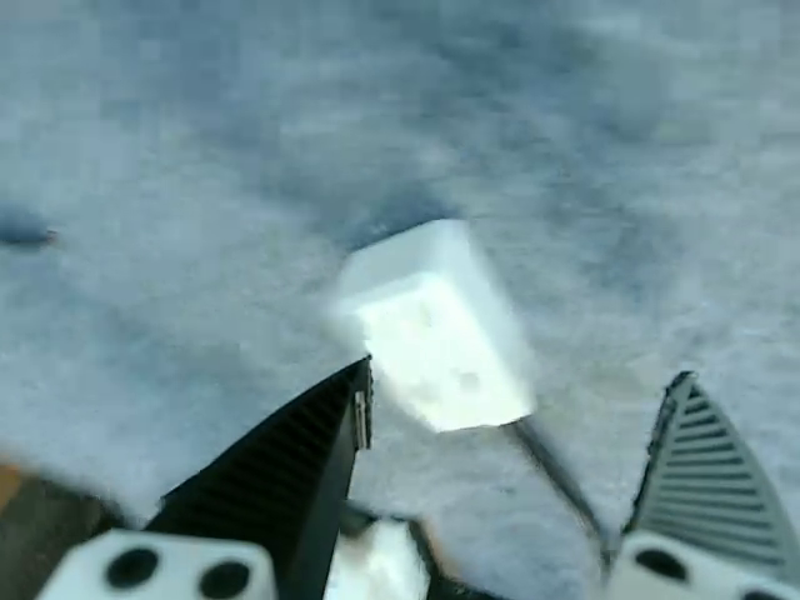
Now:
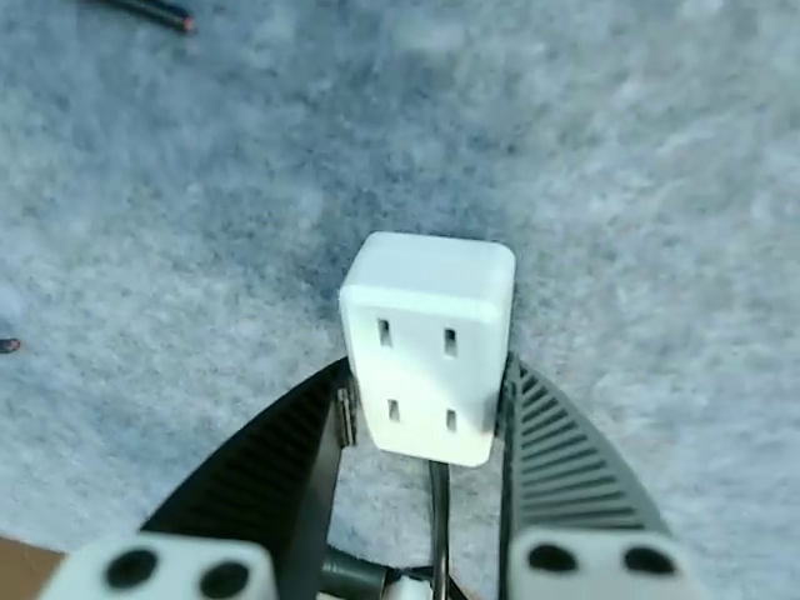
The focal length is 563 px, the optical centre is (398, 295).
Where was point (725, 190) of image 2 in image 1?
out of view
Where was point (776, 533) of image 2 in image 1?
hidden
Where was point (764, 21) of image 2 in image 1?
out of view
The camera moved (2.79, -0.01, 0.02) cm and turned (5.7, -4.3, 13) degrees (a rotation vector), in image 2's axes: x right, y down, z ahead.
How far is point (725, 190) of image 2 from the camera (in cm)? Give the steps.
Same point in image 1: out of view, so can't triangulate
Depth by eye ≈ 11.0 cm
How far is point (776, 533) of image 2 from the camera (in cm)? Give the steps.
Same point in image 1: hidden, so can't triangulate
Depth by eye ≈ 15.8 cm
